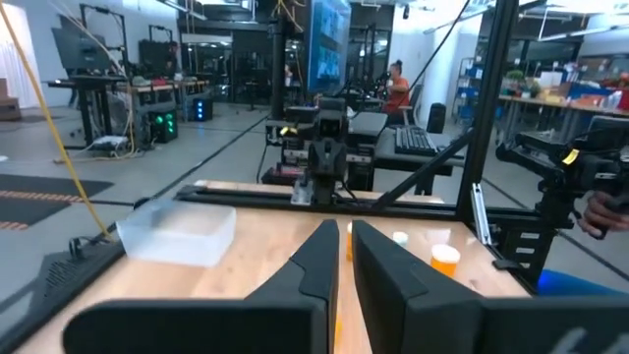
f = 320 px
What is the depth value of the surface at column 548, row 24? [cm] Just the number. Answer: 476
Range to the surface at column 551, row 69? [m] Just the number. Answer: 4.89
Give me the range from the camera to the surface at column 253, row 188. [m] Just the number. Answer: 0.91
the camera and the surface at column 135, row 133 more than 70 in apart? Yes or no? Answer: yes
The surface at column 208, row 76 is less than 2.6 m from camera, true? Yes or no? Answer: no
